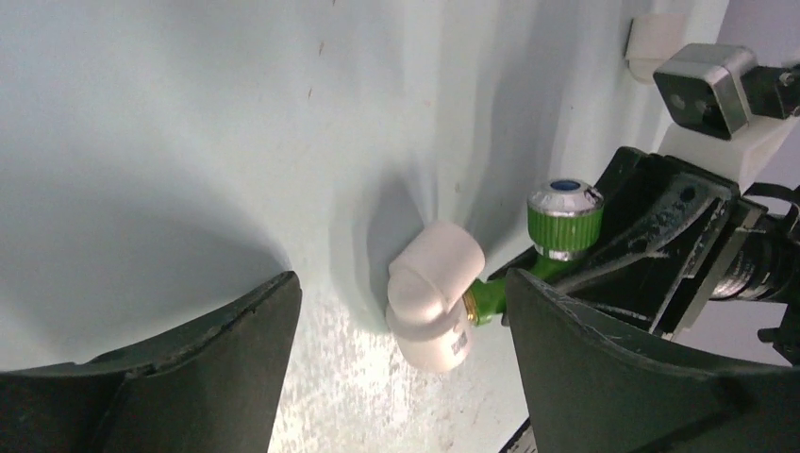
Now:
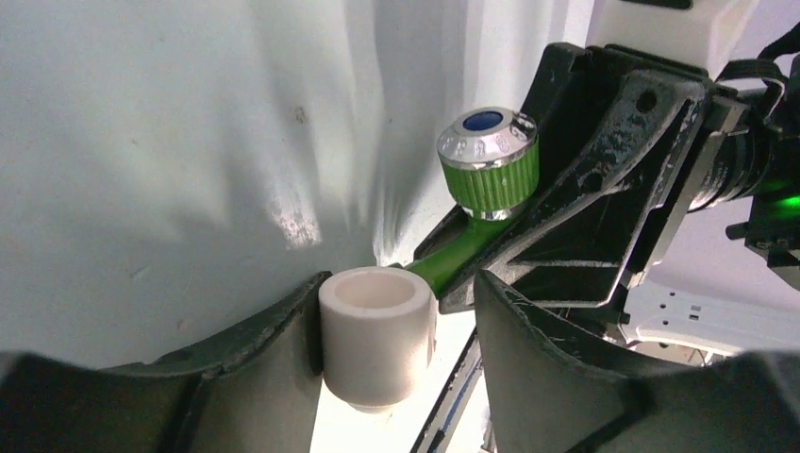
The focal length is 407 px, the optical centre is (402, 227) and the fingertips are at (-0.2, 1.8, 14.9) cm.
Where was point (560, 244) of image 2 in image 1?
[608, 292]
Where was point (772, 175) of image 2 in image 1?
[796, 285]
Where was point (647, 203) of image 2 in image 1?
[681, 271]
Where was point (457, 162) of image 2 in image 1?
[542, 209]
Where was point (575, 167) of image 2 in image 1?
[628, 234]
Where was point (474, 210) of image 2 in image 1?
[544, 249]
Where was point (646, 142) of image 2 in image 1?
[684, 222]
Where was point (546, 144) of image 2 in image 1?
[608, 215]
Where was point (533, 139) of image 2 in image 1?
[600, 205]
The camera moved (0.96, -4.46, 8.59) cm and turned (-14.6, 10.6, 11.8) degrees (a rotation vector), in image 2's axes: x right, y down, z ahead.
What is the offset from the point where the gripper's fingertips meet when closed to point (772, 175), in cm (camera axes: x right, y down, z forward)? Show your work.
Match in image 1: (796, 285)
Lens distortion: small
With the camera's turn undone = (796, 285) rotated by (14.6, -10.6, -11.8) degrees = (670, 115)
Shift in x = 670 - 772 = -102 px
Pixels from centre = 670 - 402 = 268 px
Depth = (focal length · move right - pixels from centre · move ahead) / shift = (407 · 0.96 - 268 · 8.59) / (-102) = (390.72 - 2302.12) / (-102) = -1911.4 / (-102) = 18.7 cm
Right of the camera ≈ 17.2 cm
Down from the camera ≈ -2.4 cm
Offset = (right, down, depth) - fingertips = (17.2, -2.4, 18.7) - (-0.2, 1.8, 14.9) = (17.4, -4.2, 3.8) cm
Between the fingers? no
